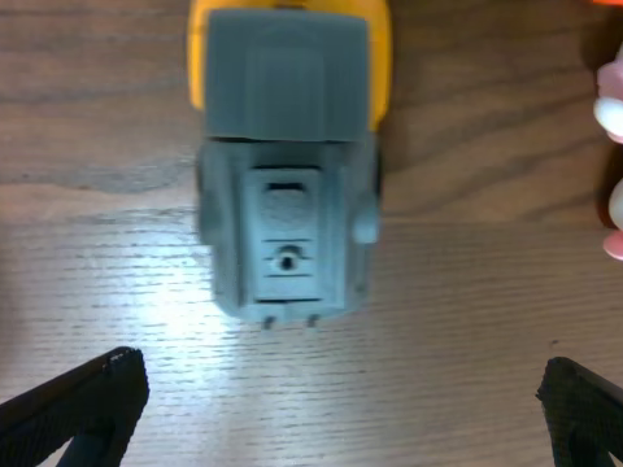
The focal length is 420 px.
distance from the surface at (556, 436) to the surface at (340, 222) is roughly 68 mm
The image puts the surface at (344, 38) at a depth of 96 mm.
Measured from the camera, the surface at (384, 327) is 198 mm away.
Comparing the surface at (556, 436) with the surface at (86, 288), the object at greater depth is the surface at (86, 288).
